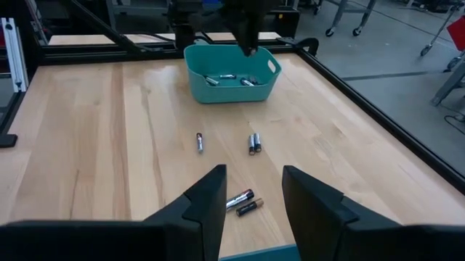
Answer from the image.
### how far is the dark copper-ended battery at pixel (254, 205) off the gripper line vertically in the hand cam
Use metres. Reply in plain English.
Target offset 0.162 m down.

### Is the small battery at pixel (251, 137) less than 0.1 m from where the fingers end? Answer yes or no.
No

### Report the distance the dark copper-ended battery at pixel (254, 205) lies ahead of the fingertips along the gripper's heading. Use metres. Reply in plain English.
0.184 m.

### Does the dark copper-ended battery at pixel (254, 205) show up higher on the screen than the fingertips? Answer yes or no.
No.

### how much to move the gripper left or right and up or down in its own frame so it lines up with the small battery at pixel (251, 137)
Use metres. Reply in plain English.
Move the gripper 0.020 m right and 0.109 m down.

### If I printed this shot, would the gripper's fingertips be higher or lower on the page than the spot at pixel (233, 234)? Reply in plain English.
In the shot, the gripper's fingertips appear higher than the spot at pixel (233, 234).

